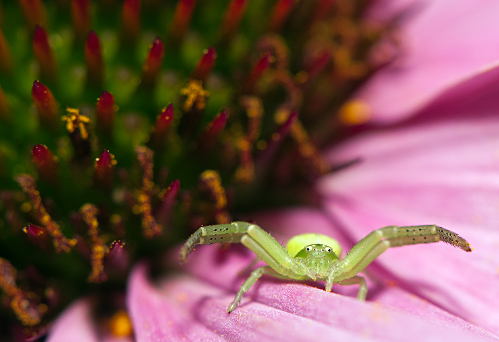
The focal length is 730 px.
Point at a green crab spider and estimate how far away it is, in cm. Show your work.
Location: (315, 253)
Endpoints: (179, 255), (471, 249)
Span in the image = sqrt((471 - 179)^2 + (255 - 249)^2) = 292 px
Physical span ≈ 1.6 cm
Distance = focal length * physical span / span in the image = 730 * 1.6 / 292 = 4.0 cm
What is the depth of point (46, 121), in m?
0.045
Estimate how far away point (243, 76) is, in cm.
5.0
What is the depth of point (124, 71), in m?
0.048
